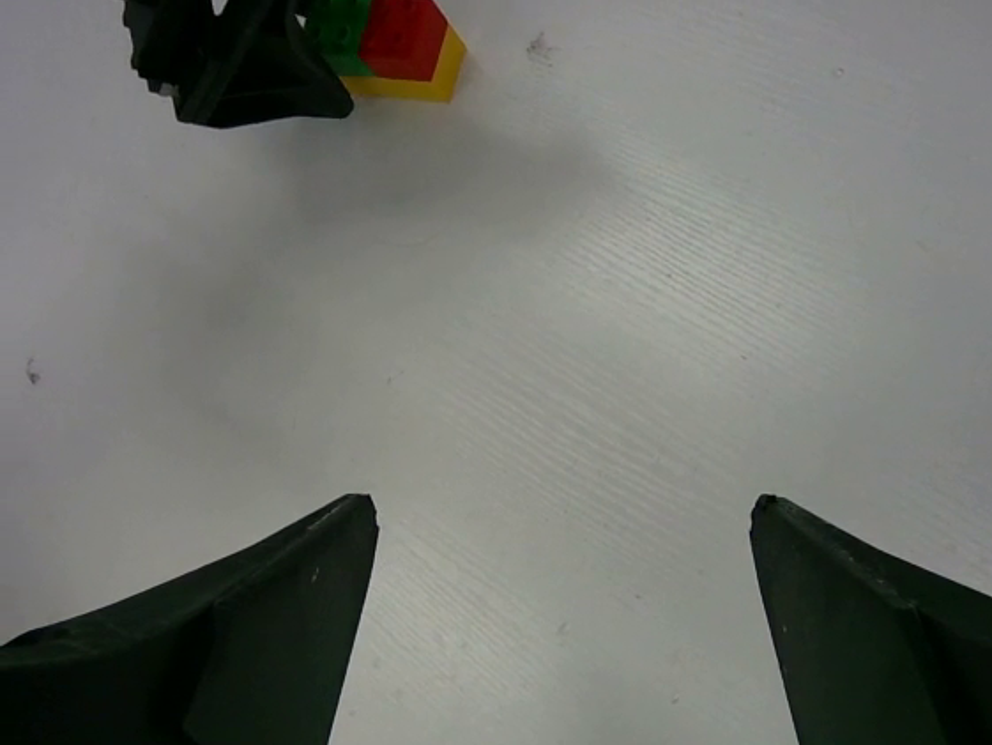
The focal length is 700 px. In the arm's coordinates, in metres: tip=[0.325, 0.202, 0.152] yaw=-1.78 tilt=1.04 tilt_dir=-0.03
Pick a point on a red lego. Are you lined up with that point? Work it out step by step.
Red lego: pixel (402, 39)
Going straight down, the gripper lands at: (670, 519)
Gap right in the image ≈ -0.111 m
Gap up in the image ≈ 0.219 m
Image right, in the arm's axes = (cos(yaw), sin(yaw)) = (cos(-1.78), sin(-1.78)) = (-0.208, -0.978)
Image up, in the arm's axes = (-sin(yaw), cos(yaw)) = (0.978, -0.208)
Move = gap right × image right + gap up × image up = -0.111 × (-0.208, -0.978) + 0.219 × (0.978, -0.208) = (0.237, 0.063) m
Target = tip + move = (0.325, 0.202) + (0.237, 0.063) = (0.562, 0.265) m
Distance to move = √(0.237² + 0.063²) = 0.245 m
Lined up (within 0.02 m)? 0.245 ≥ 0.02, so no
